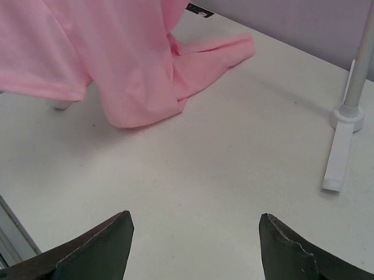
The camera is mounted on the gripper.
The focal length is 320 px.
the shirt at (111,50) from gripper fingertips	41.8 cm
